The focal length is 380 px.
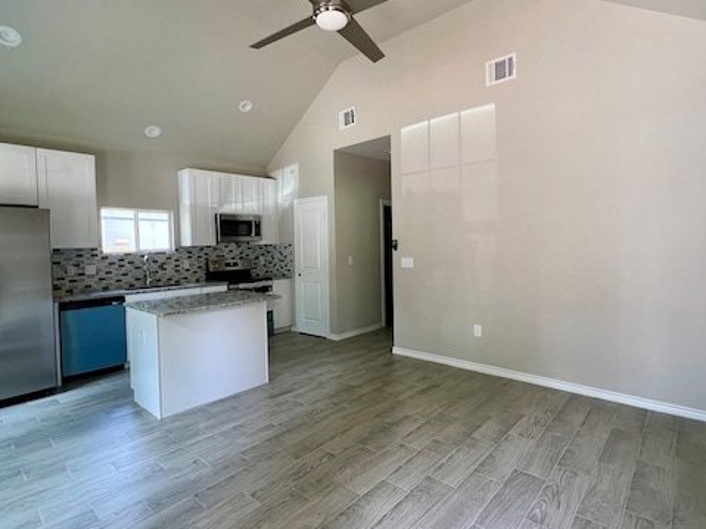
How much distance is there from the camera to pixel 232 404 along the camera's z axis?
350 cm

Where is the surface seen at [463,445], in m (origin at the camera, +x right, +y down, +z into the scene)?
(0.79, 1.30, 2.79)

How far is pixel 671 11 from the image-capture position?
2.90 metres

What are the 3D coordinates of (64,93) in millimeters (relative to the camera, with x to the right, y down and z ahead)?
(-3133, -1856, 3986)

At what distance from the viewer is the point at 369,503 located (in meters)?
2.22

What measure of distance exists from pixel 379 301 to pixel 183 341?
3.69 m

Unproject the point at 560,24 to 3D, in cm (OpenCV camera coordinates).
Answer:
(189, -220, 345)

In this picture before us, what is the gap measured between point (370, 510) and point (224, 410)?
5.72 ft

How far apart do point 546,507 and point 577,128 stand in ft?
9.97

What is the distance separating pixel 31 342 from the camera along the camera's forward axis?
368 centimetres

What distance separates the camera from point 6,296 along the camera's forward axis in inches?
139

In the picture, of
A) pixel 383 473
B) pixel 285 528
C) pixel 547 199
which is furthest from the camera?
pixel 547 199

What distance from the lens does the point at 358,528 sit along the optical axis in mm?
2039

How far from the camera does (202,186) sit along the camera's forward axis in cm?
560

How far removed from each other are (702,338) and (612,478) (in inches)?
58.1

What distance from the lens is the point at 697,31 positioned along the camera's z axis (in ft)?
9.45

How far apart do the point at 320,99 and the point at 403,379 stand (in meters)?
4.13

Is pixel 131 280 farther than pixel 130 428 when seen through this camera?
Yes

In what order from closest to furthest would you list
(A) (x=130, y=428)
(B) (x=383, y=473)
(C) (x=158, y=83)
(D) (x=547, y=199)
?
1. (B) (x=383, y=473)
2. (A) (x=130, y=428)
3. (D) (x=547, y=199)
4. (C) (x=158, y=83)

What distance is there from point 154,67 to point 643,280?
529 cm

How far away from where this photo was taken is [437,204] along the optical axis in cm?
440

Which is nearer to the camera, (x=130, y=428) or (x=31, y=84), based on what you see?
(x=130, y=428)
